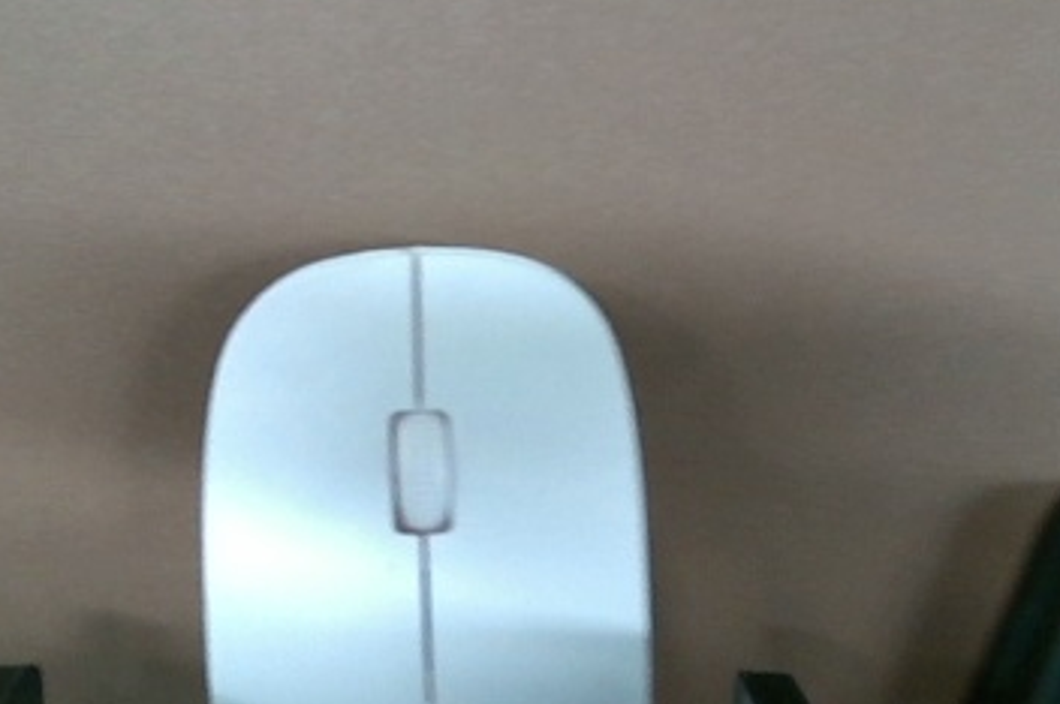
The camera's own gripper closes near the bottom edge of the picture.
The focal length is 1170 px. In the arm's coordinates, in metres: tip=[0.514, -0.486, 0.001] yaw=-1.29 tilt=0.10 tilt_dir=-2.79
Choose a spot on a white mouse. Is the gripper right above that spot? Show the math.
White mouse: at (429, 606)
Where the gripper would land: (390, 697)
Offset right in the picture ~ 0.006 m
Offset up in the picture ~ 0.017 m
Picture right, in the arm's axes = (cos(yaw), sin(yaw)) = (cos(-1.29), sin(-1.29)) = (0.277, -0.961)
Picture up, in the arm's axes = (-sin(yaw), cos(yaw)) = (0.961, 0.277)
Move = offset right * picture right + offset up * picture up = 0.006 * (0.277, -0.961) + 0.017 * (0.961, 0.277) = (0.018, -0.001) m
Target = tip + move = (0.514, -0.486) + (0.018, -0.001) = (0.532, -0.487) m
Distance to move = sqrt(0.018**2 + (-0.001)**2) = 0.018 m
Lined up (within 0.02 m)? 0.018 < 0.02, so yes
